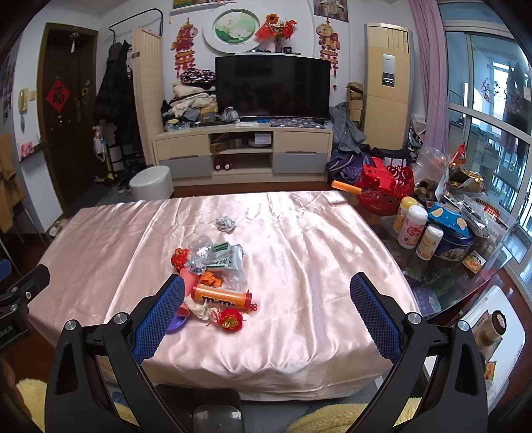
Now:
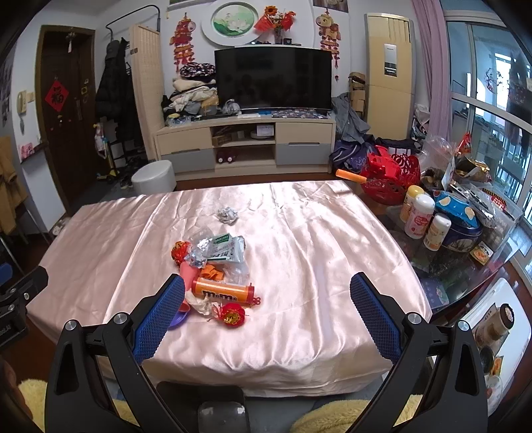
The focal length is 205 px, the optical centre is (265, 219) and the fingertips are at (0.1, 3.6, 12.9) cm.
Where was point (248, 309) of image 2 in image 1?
[245, 314]
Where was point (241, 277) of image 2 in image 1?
[238, 284]
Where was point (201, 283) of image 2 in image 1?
[200, 289]
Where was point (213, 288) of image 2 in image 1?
[212, 294]
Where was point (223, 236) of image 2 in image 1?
[222, 244]
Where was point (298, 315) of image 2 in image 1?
[293, 321]
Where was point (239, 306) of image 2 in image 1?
[237, 311]
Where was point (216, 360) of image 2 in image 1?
[215, 363]
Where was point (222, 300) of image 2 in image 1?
[221, 305]
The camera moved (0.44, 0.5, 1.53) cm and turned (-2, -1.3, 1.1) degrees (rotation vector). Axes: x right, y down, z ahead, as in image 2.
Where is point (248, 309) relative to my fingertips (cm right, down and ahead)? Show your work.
Same point in image 1: (245, 314)
Lens distortion: small
Without the rotation = (245, 314) rotated by (2, 1.3, -1.1) degrees = (252, 306)
Parallax in x = 252 - 248 = 4 px, too small to triangulate
Estimated depth ≈ 30.2 cm
Right of the camera ≈ -2.7 cm
Down from the camera ≈ 14.2 cm
From the fingertips = (right, down, depth) - fingertips = (-2.7, 14.2, 30.2) - (0.1, 3.6, 12.9) = (-2.8, 10.6, 17.3) cm
Between the fingers? no
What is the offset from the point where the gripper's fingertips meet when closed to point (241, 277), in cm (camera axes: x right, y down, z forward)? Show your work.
Same point in image 1: (238, 284)
Lens distortion: small
Without the rotation = (238, 284) rotated by (2, 1.3, -1.1) degrees = (244, 277)
Parallax in x = 244 - 241 = 3 px, too small to triangulate
Estimated depth ≈ 33.2 cm
Right of the camera ≈ -4.0 cm
Down from the camera ≈ 9.8 cm
From the fingertips = (right, down, depth) - fingertips = (-4.0, 9.8, 33.2) - (0.1, 3.6, 12.9) = (-4.1, 6.2, 20.3) cm
Between the fingers? no
